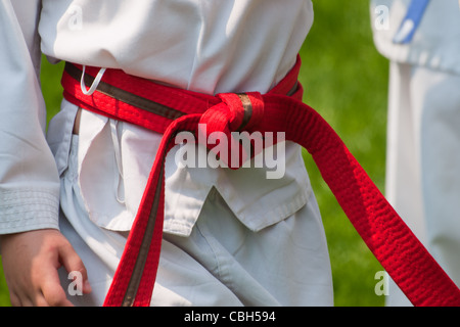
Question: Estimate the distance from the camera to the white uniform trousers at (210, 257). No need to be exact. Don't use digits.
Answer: One hundred thirty-seven centimetres

